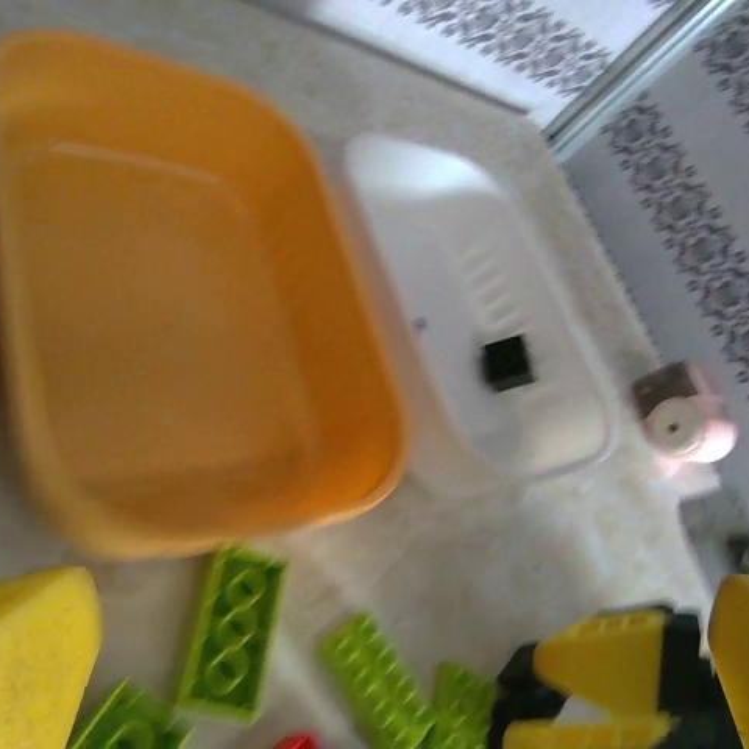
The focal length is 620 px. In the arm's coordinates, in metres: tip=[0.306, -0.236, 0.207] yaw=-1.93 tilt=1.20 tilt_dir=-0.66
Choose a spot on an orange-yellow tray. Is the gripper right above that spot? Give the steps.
Orange-yellow tray: at (203, 394)
Spot straight below the gripper: (90, 722)
Gap right in the picture ≈ 0.015 m
Gap up in the picture ≈ 0.149 m
Picture right, in the arm's axes = (cos(yaw), sin(yaw)) = (cos(-1.93), sin(-1.93)) = (-0.352, -0.936)
Picture up, in the arm's axes = (-sin(yaw), cos(yaw)) = (0.936, -0.352)
Move = gap right * picture right + gap up * picture up = 0.015 * (-0.352, -0.936) + 0.149 * (0.936, -0.352) = (0.134, -0.066) m
New position = tip + move = (0.306, -0.236) + (0.134, -0.066) = (0.440, -0.302) m
Length of the move = sqrt(0.134^2 + (-0.066)^2) = 0.149 m
Lined up (within 0.02 m)? 0.149 >= 0.02, so no
